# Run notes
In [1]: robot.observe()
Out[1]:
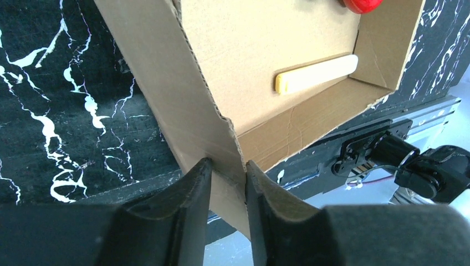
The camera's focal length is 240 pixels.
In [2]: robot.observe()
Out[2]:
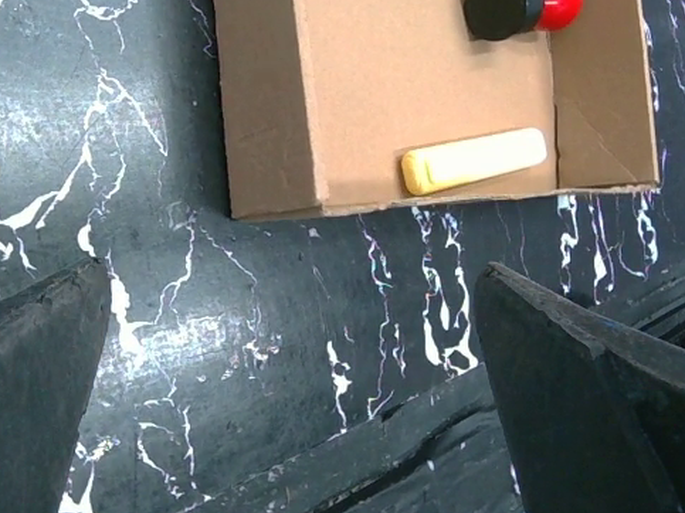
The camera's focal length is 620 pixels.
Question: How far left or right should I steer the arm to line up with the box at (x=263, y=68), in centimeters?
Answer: Left 1.2 cm.

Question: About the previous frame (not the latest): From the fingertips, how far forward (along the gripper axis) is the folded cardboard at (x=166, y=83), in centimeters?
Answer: 2.0 cm.

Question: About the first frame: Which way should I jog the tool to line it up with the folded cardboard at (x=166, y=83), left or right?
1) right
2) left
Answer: 2) left

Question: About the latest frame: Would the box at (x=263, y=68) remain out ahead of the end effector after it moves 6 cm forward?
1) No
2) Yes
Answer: 2) Yes

